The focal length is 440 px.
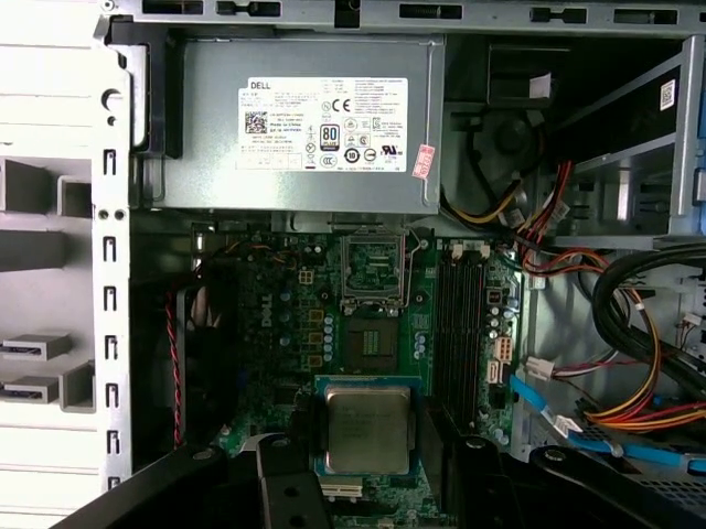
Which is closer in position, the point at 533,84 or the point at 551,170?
the point at 533,84

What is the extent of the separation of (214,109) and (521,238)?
0.218m

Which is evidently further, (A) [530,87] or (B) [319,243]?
(B) [319,243]

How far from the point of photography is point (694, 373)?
29.9cm

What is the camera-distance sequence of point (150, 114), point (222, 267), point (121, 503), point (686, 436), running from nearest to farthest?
point (121, 503), point (150, 114), point (222, 267), point (686, 436)

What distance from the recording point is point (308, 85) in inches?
7.86

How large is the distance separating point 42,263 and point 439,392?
1.085 ft

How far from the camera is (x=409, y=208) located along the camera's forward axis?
0.203 metres

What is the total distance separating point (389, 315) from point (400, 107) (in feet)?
0.605

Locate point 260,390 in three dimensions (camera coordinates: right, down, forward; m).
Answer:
(-0.073, 0.096, 0.356)

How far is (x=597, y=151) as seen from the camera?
0.273 meters

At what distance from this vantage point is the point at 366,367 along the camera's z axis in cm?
35.2

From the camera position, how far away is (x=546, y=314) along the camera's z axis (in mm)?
363

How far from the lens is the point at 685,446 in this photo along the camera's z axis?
31.1 centimetres

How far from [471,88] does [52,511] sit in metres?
0.495

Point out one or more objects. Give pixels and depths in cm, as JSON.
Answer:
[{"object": "power supply", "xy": [299, 122], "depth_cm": 20.1}, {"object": "cpu", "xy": [366, 427], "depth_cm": 15.4}]

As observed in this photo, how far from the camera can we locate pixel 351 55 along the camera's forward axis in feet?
0.650

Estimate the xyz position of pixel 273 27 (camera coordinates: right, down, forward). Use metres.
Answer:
(-0.034, -0.108, 0.191)
